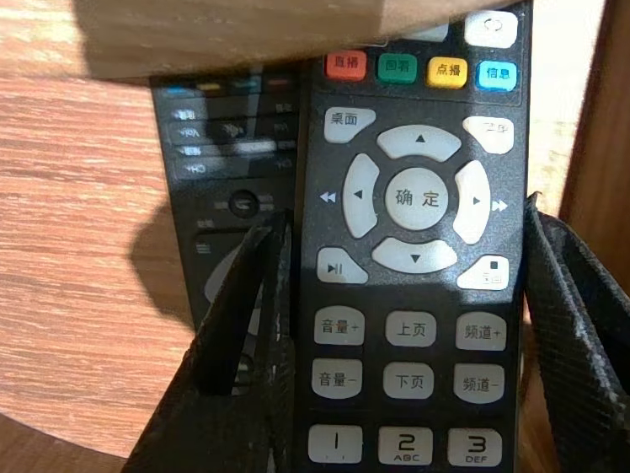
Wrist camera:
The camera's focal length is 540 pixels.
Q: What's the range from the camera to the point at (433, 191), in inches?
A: The depth is 3.6 inches.
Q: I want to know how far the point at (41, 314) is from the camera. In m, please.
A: About 0.206 metres.
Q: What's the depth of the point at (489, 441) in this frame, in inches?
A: Close to 3.6 inches.
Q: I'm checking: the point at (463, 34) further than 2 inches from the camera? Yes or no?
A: Yes.
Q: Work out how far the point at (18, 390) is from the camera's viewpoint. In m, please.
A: Looks like 0.219 metres.
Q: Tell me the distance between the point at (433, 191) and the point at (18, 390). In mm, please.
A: The distance is about 200 millimetres.
